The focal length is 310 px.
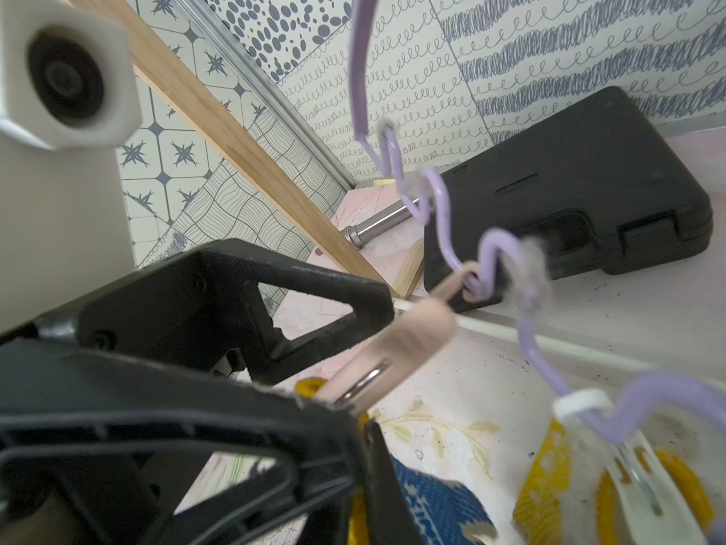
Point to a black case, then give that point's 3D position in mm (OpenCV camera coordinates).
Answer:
[582,189], at (202, -72, 287)

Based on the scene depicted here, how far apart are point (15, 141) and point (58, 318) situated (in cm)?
4.2

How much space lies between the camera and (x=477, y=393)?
1.028ft

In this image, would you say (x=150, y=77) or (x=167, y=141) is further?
(x=167, y=141)

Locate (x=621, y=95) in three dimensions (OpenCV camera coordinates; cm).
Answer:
(26.3, -16.8, 31.6)

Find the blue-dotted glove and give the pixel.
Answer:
(435, 505)

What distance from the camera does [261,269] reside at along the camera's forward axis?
4.64 inches

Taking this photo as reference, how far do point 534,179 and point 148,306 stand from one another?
35.5cm

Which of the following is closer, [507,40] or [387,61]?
[507,40]

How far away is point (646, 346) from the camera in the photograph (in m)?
0.253

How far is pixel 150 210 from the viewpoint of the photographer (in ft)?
1.748

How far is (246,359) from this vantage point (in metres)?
0.137

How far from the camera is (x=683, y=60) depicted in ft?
1.005

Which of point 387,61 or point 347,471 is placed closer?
point 347,471

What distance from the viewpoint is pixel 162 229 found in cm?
54.7

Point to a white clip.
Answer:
(628, 453)

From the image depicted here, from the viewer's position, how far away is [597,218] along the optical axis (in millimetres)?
265

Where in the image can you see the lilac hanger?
(444, 225)

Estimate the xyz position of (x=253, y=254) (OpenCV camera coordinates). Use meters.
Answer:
(-0.045, -0.007, 0.122)

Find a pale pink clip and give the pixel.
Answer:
[396,344]

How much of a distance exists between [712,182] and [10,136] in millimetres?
456

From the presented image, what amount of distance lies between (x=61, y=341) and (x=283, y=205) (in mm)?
238
